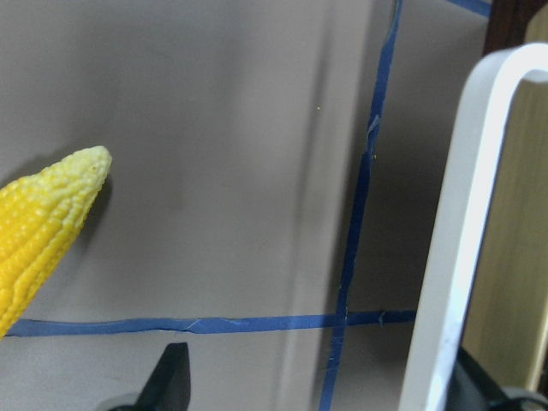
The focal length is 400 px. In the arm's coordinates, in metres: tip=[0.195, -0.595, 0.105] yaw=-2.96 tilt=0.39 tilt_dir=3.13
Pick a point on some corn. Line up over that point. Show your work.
Corn: at (46, 205)
Where the gripper would land: (232, 268)
Offset right in the image ≈ -0.097 m
Offset up in the image ≈ 0.054 m
Image right, in the arm's axes = (cos(yaw), sin(yaw)) = (cos(-2.96), sin(-2.96)) = (-0.984, -0.181)
Image up, in the arm's axes = (-sin(yaw), cos(yaw)) = (0.181, -0.984)
Move = offset right × image right + offset up × image up = -0.097 × (-0.984, -0.181) + 0.054 × (0.181, -0.984) = (0.105, -0.036) m
Target = tip + move = (0.195, -0.595) + (0.105, -0.036) = (0.300, -0.631) m
Distance to move = √(0.105² + (-0.036)²) = 0.111 m
Already lined up (within 0.02 m)? 0.111 ≥ 0.02, so no
